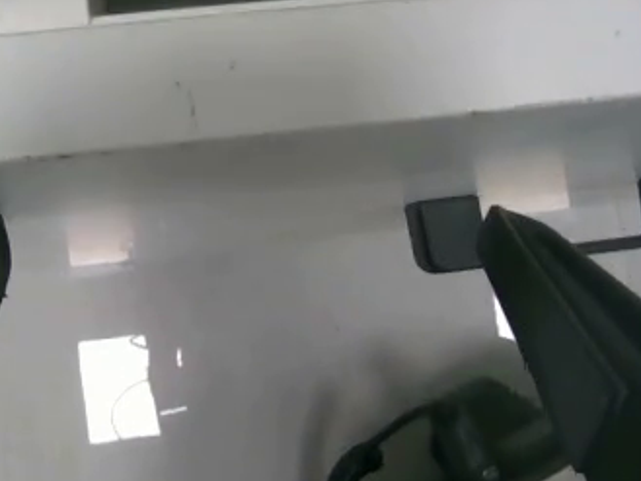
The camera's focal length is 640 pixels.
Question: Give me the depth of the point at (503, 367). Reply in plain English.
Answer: Somewhere near 66.3 cm.

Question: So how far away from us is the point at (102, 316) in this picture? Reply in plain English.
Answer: It's roughly 58.8 cm from the lens.

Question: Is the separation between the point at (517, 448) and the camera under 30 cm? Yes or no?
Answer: no

